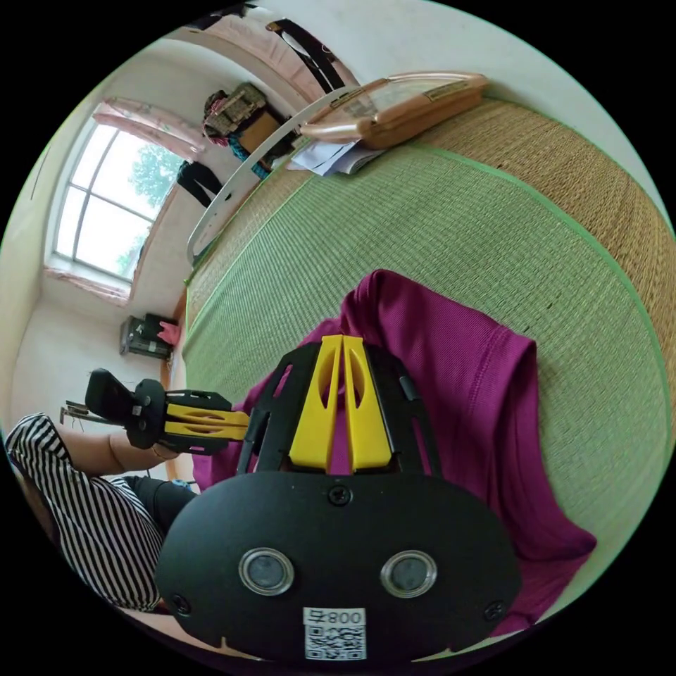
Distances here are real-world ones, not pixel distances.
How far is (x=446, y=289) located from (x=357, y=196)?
270mm

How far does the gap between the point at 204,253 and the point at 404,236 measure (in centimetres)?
98.0

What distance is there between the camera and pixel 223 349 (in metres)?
0.47

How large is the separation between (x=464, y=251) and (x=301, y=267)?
0.929 feet

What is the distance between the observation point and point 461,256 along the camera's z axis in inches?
8.05

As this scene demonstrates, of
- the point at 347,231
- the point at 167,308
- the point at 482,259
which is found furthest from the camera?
the point at 167,308

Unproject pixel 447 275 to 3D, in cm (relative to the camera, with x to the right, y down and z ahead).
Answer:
(13.7, -8.3, 21.2)

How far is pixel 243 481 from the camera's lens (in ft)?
0.15

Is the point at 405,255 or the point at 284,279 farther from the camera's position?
the point at 284,279

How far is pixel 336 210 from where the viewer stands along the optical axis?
1.151ft

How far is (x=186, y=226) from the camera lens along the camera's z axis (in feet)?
8.09

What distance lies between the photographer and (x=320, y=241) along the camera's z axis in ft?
1.17

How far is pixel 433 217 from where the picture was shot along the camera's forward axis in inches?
9.22

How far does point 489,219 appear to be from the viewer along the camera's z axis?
0.608ft

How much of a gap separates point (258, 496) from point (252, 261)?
1.843ft

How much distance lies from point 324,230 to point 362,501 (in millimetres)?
411

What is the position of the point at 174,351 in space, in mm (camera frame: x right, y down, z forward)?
(-3298, 158, 3272)

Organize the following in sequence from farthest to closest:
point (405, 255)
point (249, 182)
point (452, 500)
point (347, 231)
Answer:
point (249, 182) → point (347, 231) → point (405, 255) → point (452, 500)

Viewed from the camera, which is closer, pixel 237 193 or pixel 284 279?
pixel 284 279

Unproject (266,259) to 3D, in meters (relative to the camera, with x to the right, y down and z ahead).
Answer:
(-0.172, -0.207, 0.449)

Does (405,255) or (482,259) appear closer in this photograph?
(482,259)

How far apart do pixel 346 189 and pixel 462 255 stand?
0.30 m

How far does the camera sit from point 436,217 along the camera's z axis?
0.758ft
